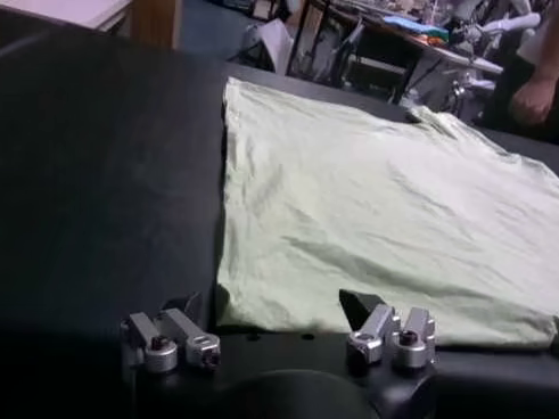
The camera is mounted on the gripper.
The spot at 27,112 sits 35.7 cm from the camera.
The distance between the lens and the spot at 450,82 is 169.1 cm.
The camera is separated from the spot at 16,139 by 31.6 cm.
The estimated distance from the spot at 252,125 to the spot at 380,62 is 384.6 cm.
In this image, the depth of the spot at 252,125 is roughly 46.2 cm.
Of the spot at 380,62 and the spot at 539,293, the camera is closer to the spot at 539,293.
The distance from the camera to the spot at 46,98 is 38.7 cm.
